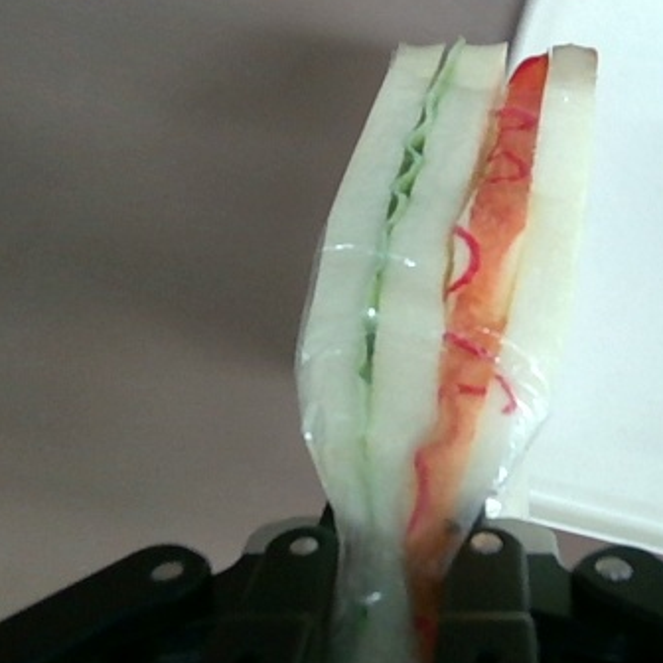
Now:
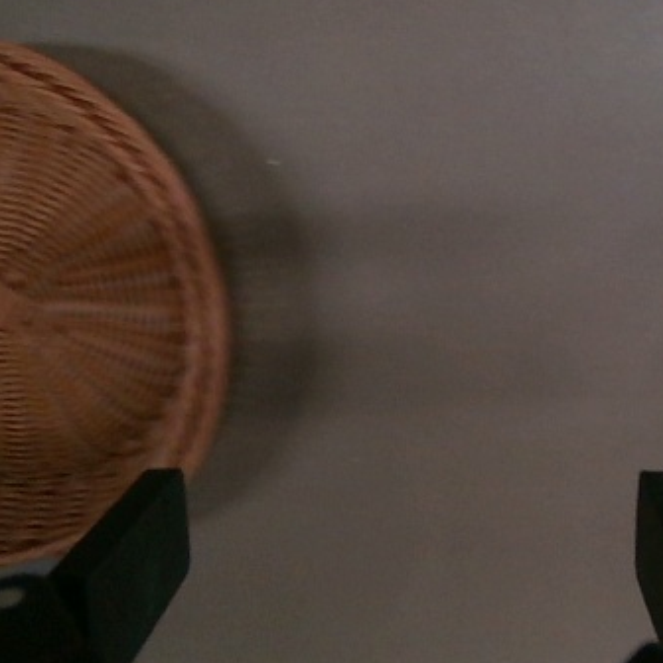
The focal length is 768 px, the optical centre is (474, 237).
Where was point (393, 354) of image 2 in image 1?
[17, 174]
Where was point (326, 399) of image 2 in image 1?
out of view
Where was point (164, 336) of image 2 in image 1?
out of view
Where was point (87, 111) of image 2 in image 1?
out of view
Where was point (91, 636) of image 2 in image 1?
on the gripper
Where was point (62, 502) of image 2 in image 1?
out of view
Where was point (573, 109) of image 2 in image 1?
out of view
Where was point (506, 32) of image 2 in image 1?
out of view
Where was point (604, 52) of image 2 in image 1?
out of view
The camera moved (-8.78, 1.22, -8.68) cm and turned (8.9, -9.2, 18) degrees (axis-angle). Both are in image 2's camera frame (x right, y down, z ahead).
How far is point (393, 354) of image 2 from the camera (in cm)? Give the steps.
Same point in image 1: (17, 174)
Lens distortion: small
Without the rotation = (17, 174) rotated by (-8.9, 9.2, -18) degrees = (185, 409)
Disparity in x = 185 - 393 = -208 px
Pixels from centre = 185 - 474 = -289 px
Depth = (focal length × move right - pixels from centre × move ahead) / disparity = (768 × (-8.78) - (-289) × (-8.68)) / (-208) = (-6743.04 - 2508.52) / (-208) = -9251.56 / (-208) = 44.5 cm
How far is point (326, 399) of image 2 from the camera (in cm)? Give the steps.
Same point in image 1: out of view, so can't triangulate
Depth ≈ 44.7 cm
